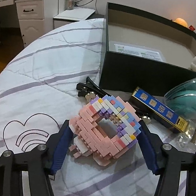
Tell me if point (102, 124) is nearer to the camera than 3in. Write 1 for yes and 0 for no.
0

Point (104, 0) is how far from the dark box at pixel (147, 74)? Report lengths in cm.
131.8cm

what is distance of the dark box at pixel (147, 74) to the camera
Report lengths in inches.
5.1in

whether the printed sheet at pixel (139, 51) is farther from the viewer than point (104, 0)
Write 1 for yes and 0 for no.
0

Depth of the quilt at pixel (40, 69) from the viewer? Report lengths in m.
0.156m

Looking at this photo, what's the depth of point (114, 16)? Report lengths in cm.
26.6cm

